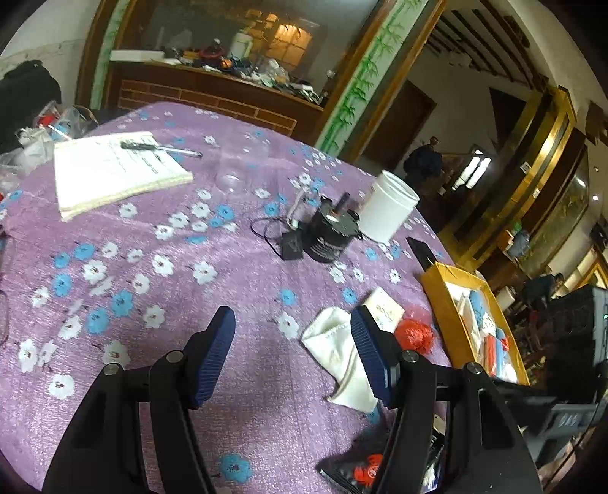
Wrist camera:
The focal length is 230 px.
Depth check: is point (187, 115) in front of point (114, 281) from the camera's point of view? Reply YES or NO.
NO.

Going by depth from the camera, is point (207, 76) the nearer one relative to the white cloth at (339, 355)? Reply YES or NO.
NO.

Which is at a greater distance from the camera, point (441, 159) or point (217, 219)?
Point (441, 159).

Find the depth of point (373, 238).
0.394 meters.

